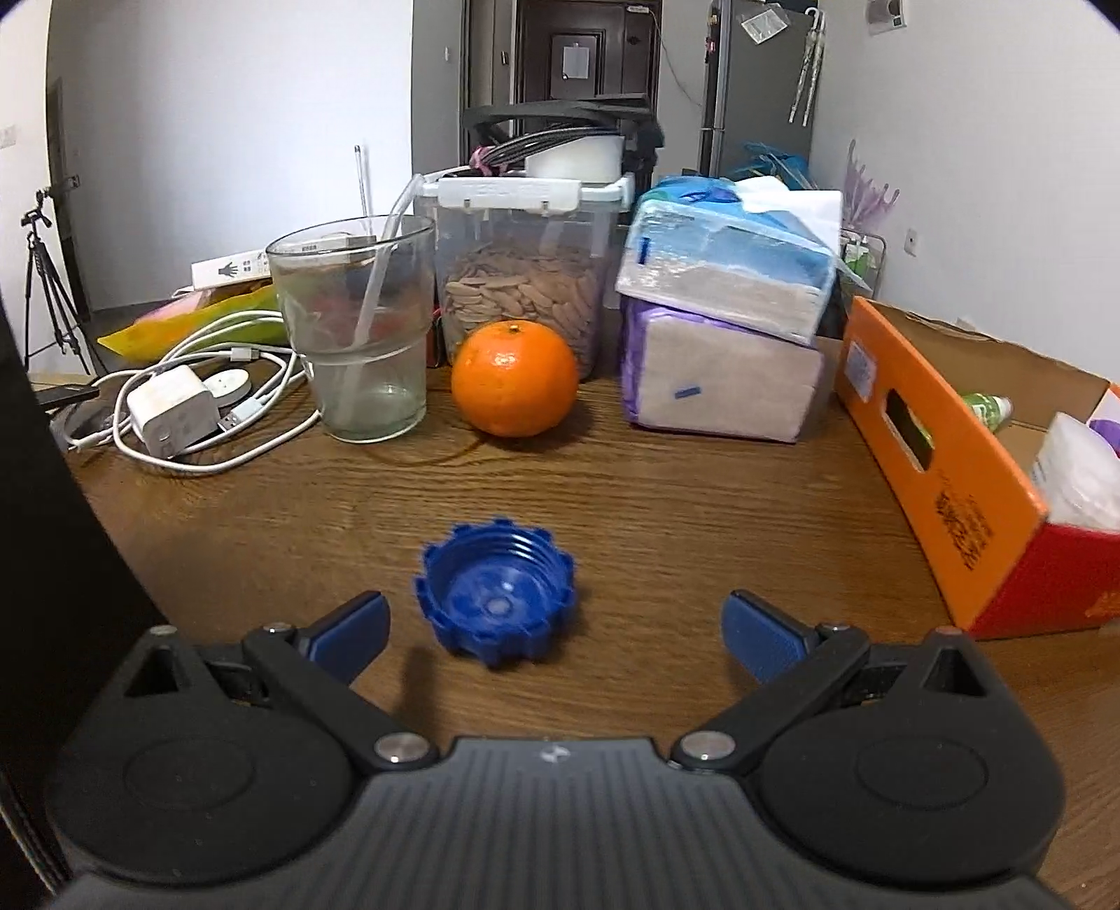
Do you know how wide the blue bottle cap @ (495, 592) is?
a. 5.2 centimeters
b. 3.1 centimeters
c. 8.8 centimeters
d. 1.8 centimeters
a
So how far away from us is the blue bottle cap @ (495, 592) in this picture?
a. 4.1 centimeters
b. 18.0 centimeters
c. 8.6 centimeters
b
